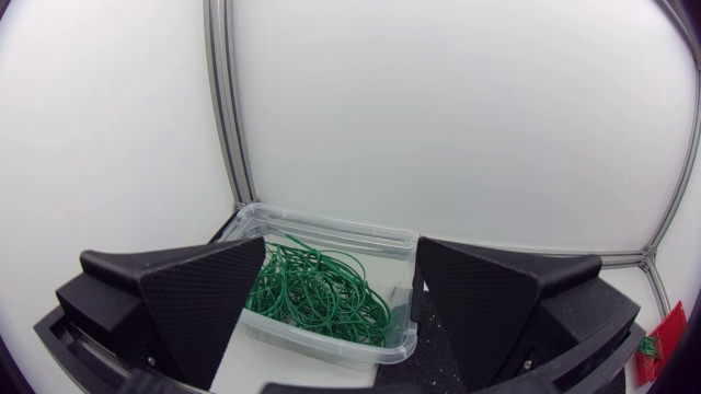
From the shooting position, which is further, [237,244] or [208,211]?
[208,211]

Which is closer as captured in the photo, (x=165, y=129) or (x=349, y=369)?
(x=349, y=369)

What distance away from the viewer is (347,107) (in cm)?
42.4

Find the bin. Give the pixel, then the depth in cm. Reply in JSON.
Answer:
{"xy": [328, 342], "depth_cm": 20.2}

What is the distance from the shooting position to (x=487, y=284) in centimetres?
5.6

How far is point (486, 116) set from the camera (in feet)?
1.18

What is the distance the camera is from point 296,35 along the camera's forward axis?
0.38 m

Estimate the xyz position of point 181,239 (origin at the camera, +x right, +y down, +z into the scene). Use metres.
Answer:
(-0.298, 0.114, 0.388)

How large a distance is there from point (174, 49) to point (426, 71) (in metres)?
0.42

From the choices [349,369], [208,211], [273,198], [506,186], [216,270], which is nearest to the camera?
[216,270]

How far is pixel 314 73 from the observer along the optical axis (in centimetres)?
40.5

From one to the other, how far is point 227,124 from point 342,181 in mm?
261

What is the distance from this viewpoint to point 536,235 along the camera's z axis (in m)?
0.44

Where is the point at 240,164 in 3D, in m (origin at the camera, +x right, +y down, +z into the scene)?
(-0.215, -0.030, 0.506)

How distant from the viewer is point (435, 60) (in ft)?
1.12

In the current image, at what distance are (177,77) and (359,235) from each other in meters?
0.47

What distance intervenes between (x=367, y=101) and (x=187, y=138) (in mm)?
328

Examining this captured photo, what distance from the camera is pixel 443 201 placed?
0.47 meters
